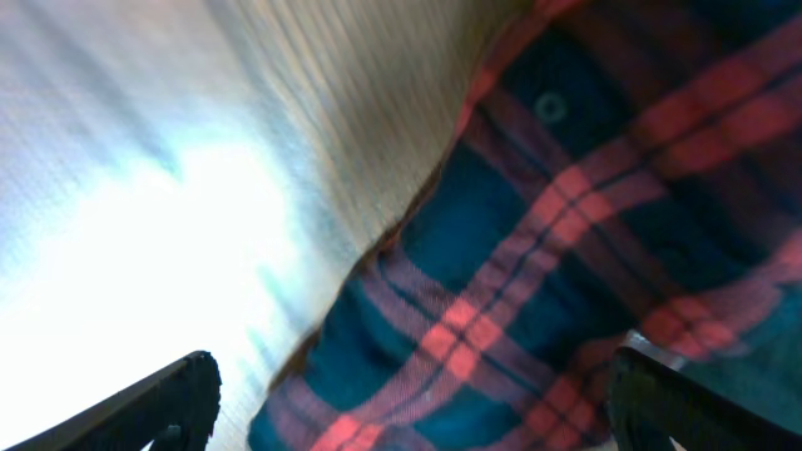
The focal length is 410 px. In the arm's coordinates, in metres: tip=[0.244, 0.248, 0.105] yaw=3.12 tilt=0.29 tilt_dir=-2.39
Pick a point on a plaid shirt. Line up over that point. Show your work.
Plaid shirt: pixel (603, 226)
Going straight down, the gripper lands at: (354, 236)
Gap right in the picture ~ 0.104 m
Gap up in the picture ~ 0.013 m
Picture right, in the arm's axes = (cos(yaw), sin(yaw)) = (cos(3.12), sin(3.12)) = (-1.000, 0.022)
Picture up, in the arm's axes = (-sin(yaw), cos(yaw)) = (-0.022, -1.000)
Move = gap right * picture right + gap up * picture up = 0.104 * (-1.000, 0.022) + 0.013 * (-0.022, -1.000) = (-0.104, -0.011) m
Target = tip + move = (0.244, 0.248) + (-0.104, -0.011) = (0.140, 0.237) m
Length of the move = sqrt((-0.104)**2 + (-0.011)**2) = 0.105 m
Already lined up (within 0.02 m)? 0.105 >= 0.02, so no
